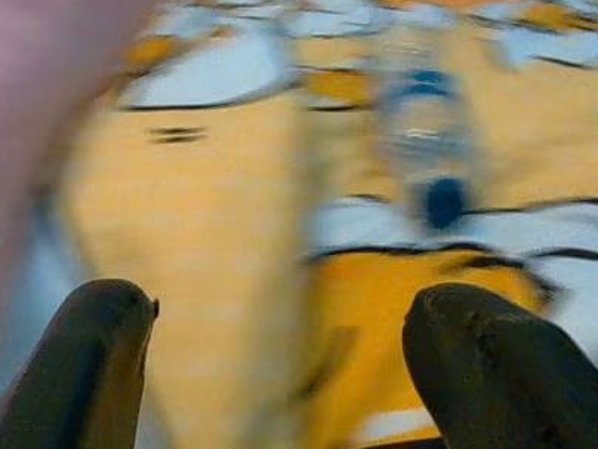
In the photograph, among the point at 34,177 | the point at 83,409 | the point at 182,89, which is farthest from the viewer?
the point at 182,89

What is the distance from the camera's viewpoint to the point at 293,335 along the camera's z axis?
0.911 feet

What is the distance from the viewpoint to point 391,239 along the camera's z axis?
1.159ft

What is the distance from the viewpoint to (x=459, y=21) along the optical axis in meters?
0.67

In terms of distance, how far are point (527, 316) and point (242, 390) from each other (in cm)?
19.3

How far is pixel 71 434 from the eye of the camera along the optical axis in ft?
0.19

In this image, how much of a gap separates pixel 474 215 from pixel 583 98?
0.18m

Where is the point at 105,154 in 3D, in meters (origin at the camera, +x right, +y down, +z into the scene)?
(-0.110, -0.039, 0.335)

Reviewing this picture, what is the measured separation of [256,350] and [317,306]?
0.05 meters

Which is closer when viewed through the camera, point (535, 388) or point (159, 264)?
point (535, 388)

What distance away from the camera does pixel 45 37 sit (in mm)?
323

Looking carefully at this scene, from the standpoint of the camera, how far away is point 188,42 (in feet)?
1.45

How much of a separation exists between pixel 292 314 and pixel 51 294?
0.11 metres

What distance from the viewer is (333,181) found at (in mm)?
378

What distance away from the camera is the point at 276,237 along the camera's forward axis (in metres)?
0.30

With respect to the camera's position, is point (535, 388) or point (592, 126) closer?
point (535, 388)

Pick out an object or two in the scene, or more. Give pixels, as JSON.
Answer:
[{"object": "blue band", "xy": [425, 88]}]

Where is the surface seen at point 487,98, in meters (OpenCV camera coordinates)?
(0.144, -0.096, 0.484)
